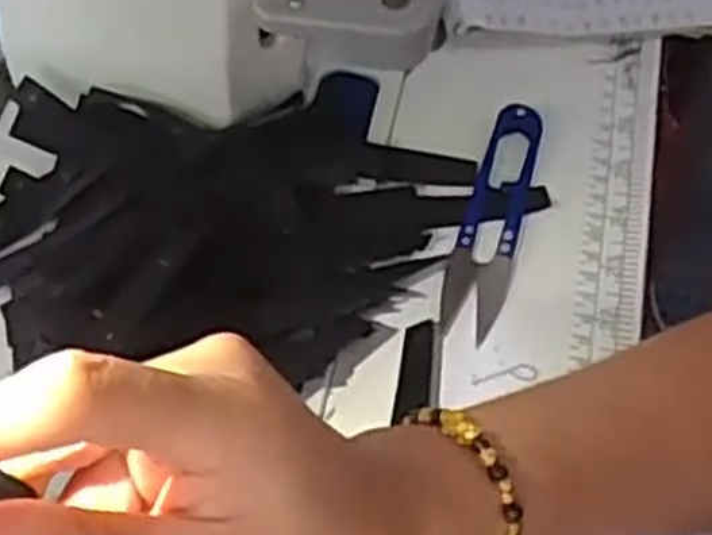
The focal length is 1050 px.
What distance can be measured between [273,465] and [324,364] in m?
0.18

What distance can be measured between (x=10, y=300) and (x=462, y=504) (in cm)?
22.8

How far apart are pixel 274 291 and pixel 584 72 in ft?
0.63

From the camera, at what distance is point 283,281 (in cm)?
41.5

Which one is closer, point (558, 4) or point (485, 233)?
point (485, 233)

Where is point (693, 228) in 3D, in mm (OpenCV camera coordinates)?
(293, -34, 933)

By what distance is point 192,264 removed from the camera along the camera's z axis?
0.41 m

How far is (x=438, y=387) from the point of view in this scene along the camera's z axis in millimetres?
421

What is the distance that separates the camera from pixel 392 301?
43.3 cm

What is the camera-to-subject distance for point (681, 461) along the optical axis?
1.057ft

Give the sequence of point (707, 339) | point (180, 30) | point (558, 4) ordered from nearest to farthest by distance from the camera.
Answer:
point (707, 339)
point (180, 30)
point (558, 4)

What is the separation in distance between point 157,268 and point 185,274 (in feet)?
0.04

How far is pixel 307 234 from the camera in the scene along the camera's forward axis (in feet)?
1.41

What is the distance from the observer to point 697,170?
0.86 m

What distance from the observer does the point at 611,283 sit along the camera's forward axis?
43.5 cm

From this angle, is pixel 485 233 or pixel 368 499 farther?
pixel 485 233

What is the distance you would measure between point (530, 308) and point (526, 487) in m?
0.15

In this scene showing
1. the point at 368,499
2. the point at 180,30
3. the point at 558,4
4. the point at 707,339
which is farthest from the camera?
the point at 558,4

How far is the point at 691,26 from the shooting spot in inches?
19.67

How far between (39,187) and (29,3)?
0.258 ft

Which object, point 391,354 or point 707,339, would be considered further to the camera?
point 391,354

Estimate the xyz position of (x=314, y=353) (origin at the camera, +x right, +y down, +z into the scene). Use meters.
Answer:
(-0.016, 0.034, 0.411)

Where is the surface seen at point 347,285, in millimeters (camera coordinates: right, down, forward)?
(-3, 7, 426)
